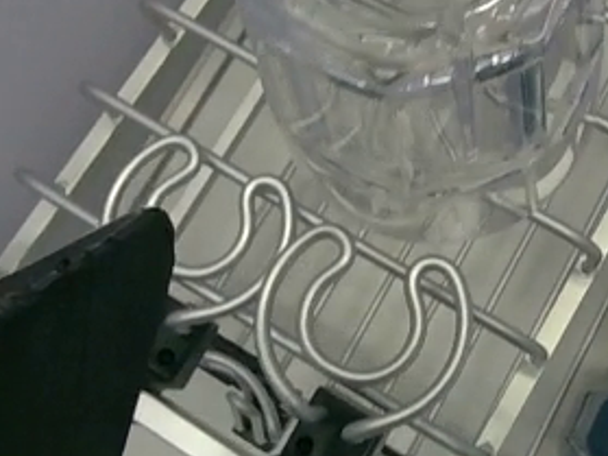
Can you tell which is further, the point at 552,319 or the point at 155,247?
the point at 552,319

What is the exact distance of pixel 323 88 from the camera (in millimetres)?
144

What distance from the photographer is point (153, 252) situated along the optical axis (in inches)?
6.39

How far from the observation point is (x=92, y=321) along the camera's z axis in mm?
136

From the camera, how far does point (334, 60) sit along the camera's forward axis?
13.7 cm

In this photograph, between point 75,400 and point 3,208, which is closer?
point 75,400

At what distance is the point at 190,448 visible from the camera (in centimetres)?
20.5

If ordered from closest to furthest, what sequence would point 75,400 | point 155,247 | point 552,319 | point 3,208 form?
point 75,400 < point 155,247 < point 552,319 < point 3,208

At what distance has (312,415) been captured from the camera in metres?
0.199

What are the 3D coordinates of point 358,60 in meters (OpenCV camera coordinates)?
(0.009, -0.027, 0.136)

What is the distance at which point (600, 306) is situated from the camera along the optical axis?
422mm

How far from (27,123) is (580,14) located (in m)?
0.356

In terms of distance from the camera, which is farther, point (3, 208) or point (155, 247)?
point (3, 208)

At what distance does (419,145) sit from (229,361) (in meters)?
0.225

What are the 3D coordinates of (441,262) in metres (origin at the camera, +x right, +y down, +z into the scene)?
(0.031, 0.008, 0.191)

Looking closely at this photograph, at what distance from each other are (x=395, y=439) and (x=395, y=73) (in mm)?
328

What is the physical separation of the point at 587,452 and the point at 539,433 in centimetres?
11.7

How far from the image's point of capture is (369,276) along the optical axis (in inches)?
17.86

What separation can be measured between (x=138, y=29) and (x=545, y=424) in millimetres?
299

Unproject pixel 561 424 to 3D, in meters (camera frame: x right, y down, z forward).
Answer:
(0.128, 0.098, 0.420)

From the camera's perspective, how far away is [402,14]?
13.3 centimetres

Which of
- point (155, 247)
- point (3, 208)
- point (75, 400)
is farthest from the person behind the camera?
point (3, 208)

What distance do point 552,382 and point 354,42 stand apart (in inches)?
13.02
